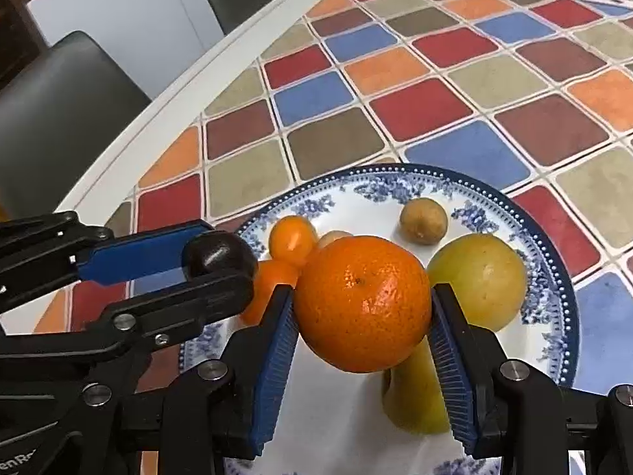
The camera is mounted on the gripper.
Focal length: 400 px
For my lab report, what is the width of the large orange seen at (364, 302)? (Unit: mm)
38 mm.
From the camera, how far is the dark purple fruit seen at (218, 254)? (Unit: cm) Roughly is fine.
14 cm.
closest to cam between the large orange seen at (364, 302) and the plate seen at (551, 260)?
The large orange.
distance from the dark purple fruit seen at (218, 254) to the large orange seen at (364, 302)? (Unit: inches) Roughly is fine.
3 in.
